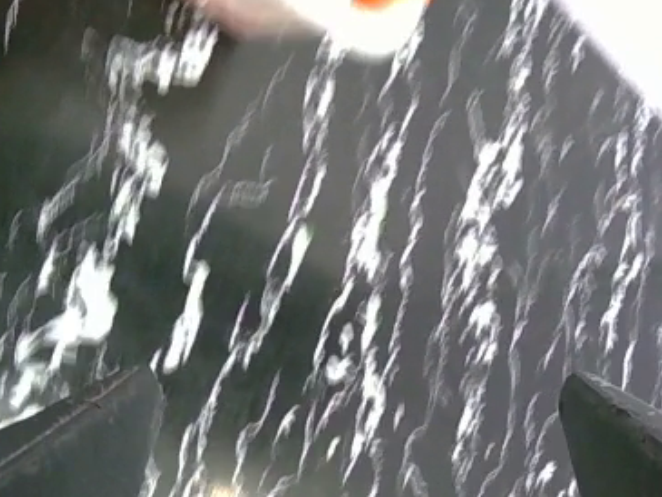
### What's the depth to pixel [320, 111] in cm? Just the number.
45.7

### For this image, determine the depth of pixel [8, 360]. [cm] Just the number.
32.2

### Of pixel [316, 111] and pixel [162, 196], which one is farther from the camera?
pixel [316, 111]

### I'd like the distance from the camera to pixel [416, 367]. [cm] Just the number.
48.7

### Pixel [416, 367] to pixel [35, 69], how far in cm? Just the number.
29.6

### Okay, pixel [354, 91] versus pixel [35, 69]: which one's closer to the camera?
pixel [35, 69]

